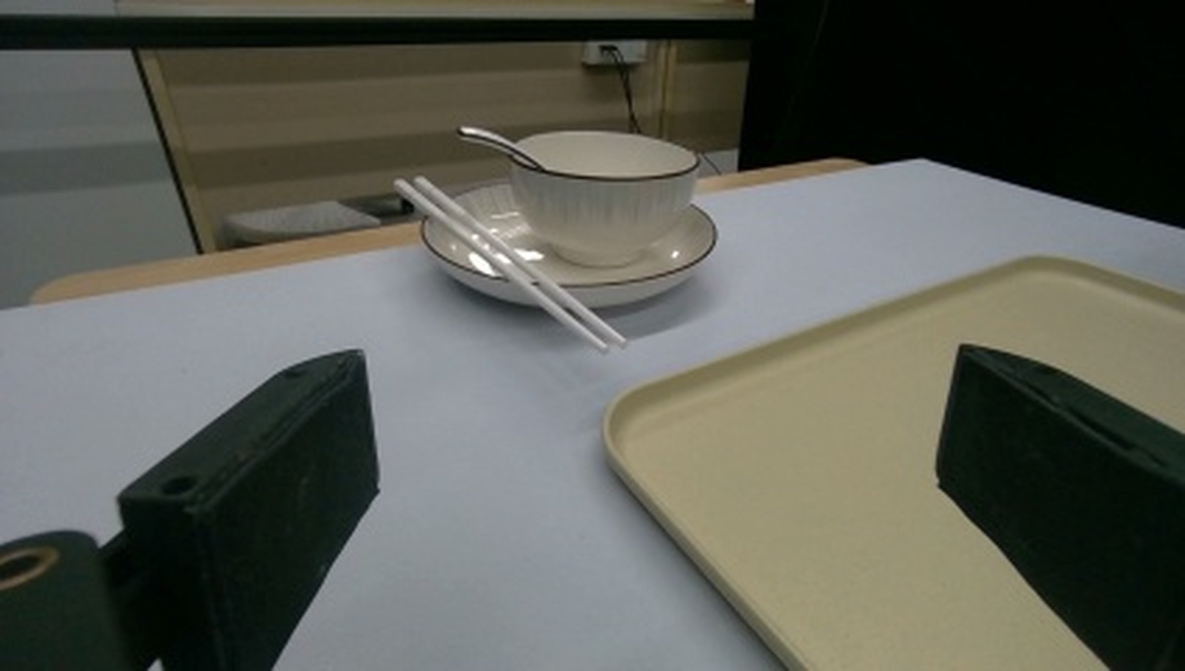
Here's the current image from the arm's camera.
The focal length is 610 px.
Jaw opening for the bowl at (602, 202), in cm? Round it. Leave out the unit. 10
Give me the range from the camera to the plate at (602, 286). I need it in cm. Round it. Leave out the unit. 31
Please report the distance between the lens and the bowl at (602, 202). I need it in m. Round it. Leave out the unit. 0.32
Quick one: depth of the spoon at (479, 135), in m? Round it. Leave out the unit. 0.33
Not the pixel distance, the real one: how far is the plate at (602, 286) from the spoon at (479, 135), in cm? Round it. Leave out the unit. 11
